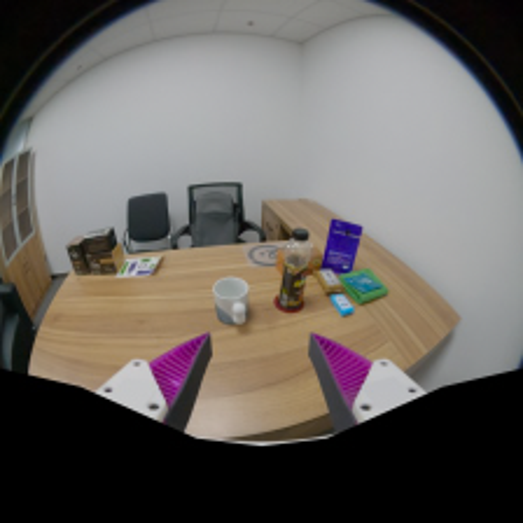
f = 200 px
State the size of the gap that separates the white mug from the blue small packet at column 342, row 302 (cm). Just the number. 25.2
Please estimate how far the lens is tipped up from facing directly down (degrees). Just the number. 59
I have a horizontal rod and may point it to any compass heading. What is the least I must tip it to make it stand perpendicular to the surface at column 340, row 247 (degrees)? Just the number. 10
